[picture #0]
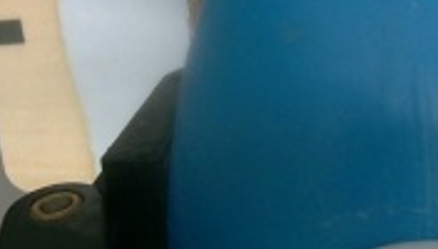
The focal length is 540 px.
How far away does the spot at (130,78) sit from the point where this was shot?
Around 0.489 metres
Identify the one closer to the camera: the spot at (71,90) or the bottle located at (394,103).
The bottle located at (394,103)
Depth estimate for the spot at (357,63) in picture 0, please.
Around 0.065 metres
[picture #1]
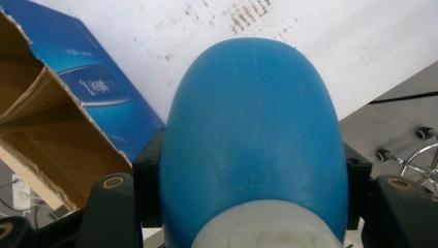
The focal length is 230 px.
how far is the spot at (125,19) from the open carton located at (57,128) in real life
Around 0.196 metres
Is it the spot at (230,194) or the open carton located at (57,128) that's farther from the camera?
The open carton located at (57,128)
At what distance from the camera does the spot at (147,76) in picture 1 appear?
Around 0.380 metres
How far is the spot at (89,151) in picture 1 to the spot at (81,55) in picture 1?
Around 0.141 metres
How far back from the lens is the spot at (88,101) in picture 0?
Around 0.505 metres
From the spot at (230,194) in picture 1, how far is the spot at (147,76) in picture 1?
Around 0.357 metres
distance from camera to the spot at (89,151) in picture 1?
Around 0.339 metres
